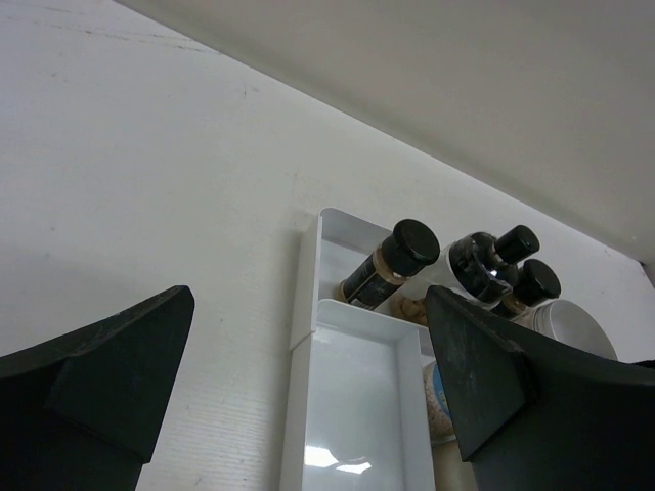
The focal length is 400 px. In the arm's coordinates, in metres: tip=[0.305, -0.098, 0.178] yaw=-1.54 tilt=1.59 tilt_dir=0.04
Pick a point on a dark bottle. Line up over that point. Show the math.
Dark bottle: pixel (394, 260)
Spot straight below the gripper: (196, 422)
Offset right in the image: about 0.104 m
Offset up in the image: about 0.108 m
Image right, in the arm's axes = (cos(yaw), sin(yaw)) = (cos(-1.54), sin(-1.54)) = (0.031, -1.000)
Image up, in the arm's axes = (-sin(yaw), cos(yaw)) = (1.000, 0.031)
Move = offset right * image right + offset up * image up = 0.104 * (0.031, -1.000) + 0.108 * (1.000, 0.031) = (0.111, -0.101) m
New position = tip + move = (0.305, -0.098) + (0.111, -0.101) = (0.416, -0.199) m
Distance to move = sqrt(0.111^2 + (-0.101)^2) = 0.150 m
Lined up to begin with (within 0.02 m)? 0.150 >= 0.02, so no
